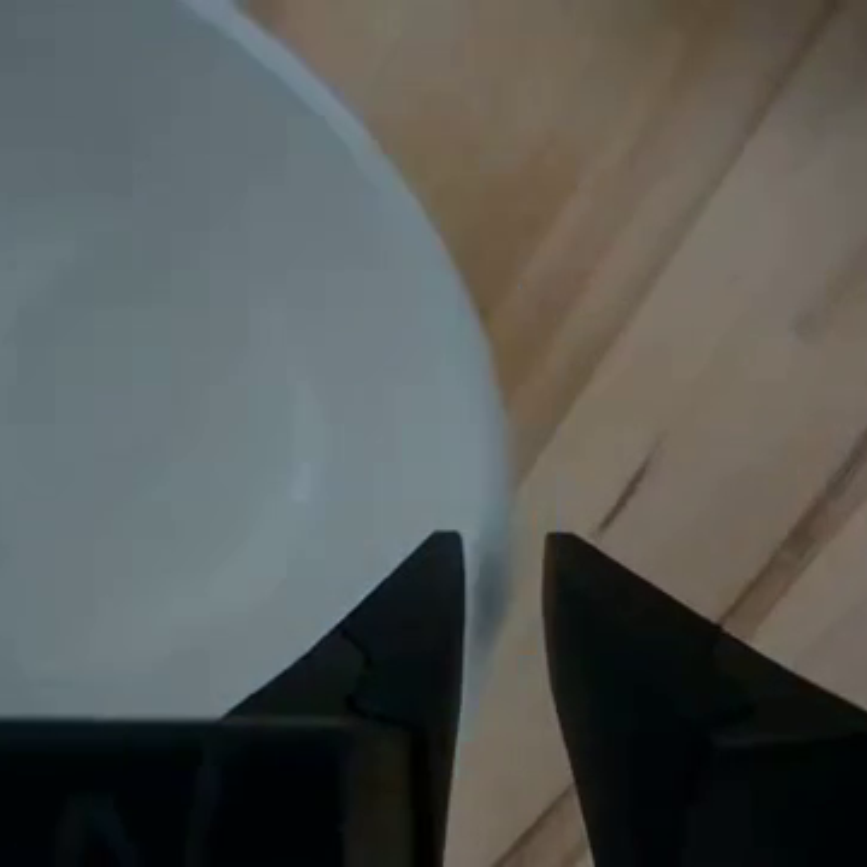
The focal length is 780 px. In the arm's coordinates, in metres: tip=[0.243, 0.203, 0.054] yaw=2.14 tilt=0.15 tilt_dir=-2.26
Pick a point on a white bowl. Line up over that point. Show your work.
White bowl: pixel (32, 362)
Spot straight below the gripper: (507, 464)
Gap right in the image ≈ -0.104 m
Gap up in the image ≈ 0.024 m
Image right, in the arm's axes = (cos(yaw), sin(yaw)) = (cos(2.14), sin(2.14)) = (-0.539, 0.842)
Image up, in the arm's axes = (-sin(yaw), cos(yaw)) = (-0.842, -0.539)
Move = gap right × image right + gap up × image up = -0.104 × (-0.539, 0.842) + 0.024 × (-0.842, -0.539) = (0.036, -0.101) m
Target = tip + move = (0.243, 0.203) + (0.036, -0.101) = (0.279, 0.102) m
Length of the move = √(0.036² + (-0.101)²) = 0.107 m
Lined up before the move (within 0.02 m)? 0.107 ≥ 0.02, so no
